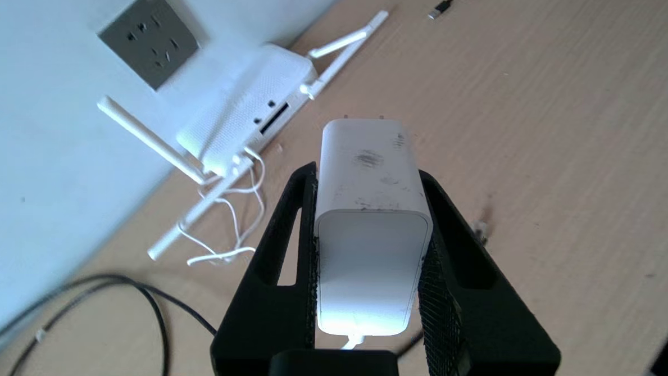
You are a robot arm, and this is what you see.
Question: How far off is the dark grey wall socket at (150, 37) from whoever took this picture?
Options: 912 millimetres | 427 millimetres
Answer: 427 millimetres

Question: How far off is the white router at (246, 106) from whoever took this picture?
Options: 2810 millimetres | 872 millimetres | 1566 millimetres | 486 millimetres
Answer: 486 millimetres

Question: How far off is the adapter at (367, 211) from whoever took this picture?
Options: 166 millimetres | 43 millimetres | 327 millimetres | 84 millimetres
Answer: 84 millimetres

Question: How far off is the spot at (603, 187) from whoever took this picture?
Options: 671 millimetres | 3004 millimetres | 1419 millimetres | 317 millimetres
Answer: 317 millimetres

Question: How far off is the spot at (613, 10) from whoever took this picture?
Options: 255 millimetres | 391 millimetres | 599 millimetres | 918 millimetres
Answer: 391 millimetres

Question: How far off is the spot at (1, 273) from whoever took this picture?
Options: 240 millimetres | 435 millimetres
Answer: 435 millimetres

